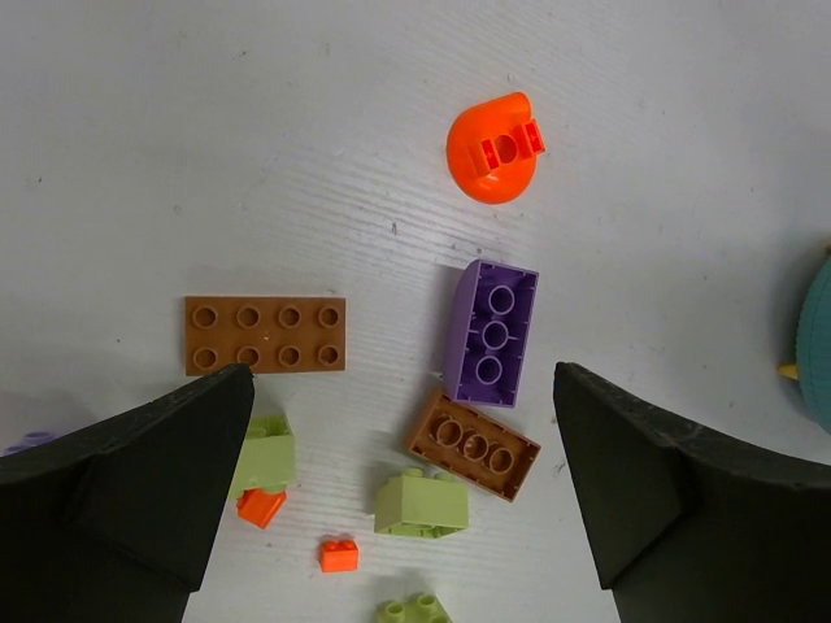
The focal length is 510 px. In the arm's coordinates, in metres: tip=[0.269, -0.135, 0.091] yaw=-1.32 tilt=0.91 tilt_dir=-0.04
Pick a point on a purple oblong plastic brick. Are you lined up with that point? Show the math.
Purple oblong plastic brick: pixel (495, 292)
Where the gripper would land if lowered straight down: (346, 351)
Error right in the picture: about 0.067 m
Error up in the picture: about 0.025 m
Picture right, in the arm's axes = (cos(yaw), sin(yaw)) = (cos(-1.32), sin(-1.32)) = (0.248, -0.969)
Picture up, in the arm's axes = (-sin(yaw), cos(yaw)) = (0.969, 0.248)
Move = error right * picture right + error up * picture up = 0.067 * (0.248, -0.969) + 0.025 * (0.969, 0.248) = (0.041, -0.059) m
Target = tip + move = (0.269, -0.135) + (0.041, -0.059) = (0.310, -0.194) m
Distance to move = sqrt(0.041^2 + (-0.059)^2) = 0.072 m
Lined up (within 0.02 m)? 0.072 >= 0.02, so no
